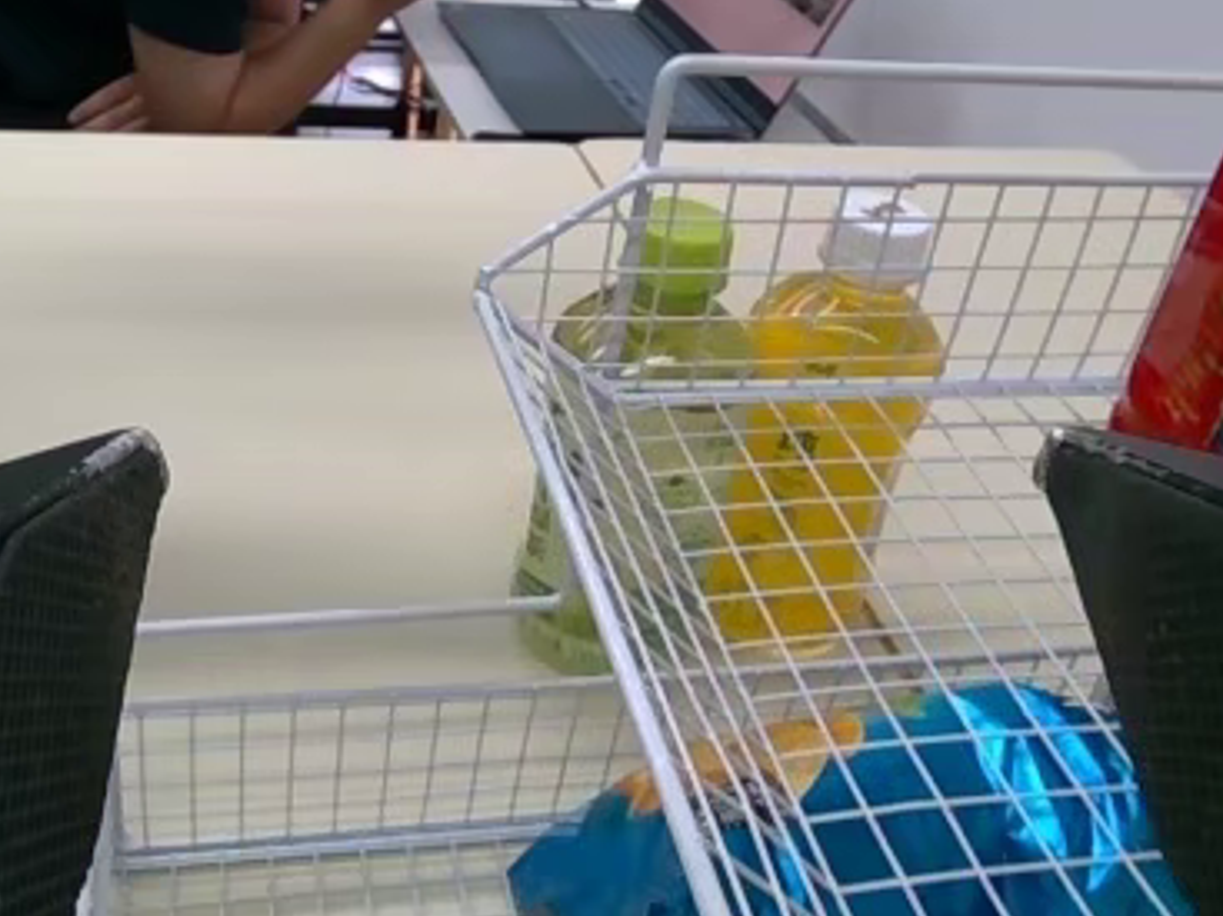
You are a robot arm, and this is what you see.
Q1. How wide must the gripper open to fit around the white cap at (881, 241)? Report lengths in inches. Reply in plain English.
A1. Just about 1 inch.

Q2. From the camera, how far is the white cap at (881, 241)? Report lengths in inches. Reply in plain English.
A2. 15 inches or so.

